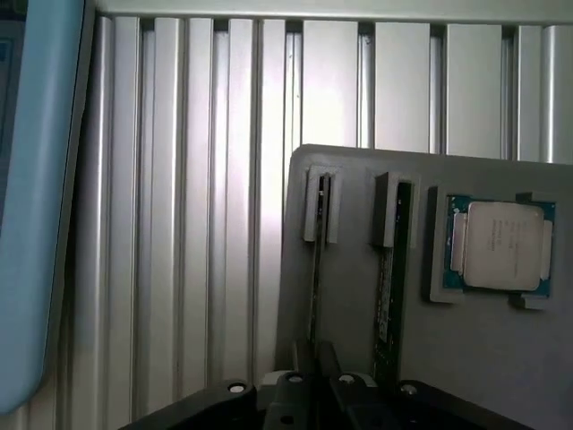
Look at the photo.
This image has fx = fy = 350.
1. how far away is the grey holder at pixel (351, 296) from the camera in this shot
Around 18.0 centimetres
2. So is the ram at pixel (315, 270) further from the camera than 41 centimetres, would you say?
No
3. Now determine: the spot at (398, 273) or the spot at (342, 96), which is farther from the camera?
The spot at (342, 96)
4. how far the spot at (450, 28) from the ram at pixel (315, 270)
Around 15.2 centimetres
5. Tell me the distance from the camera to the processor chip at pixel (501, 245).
Around 16.8 centimetres
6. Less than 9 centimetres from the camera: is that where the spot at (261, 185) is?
No
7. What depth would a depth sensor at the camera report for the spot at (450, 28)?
Around 19.2 centimetres
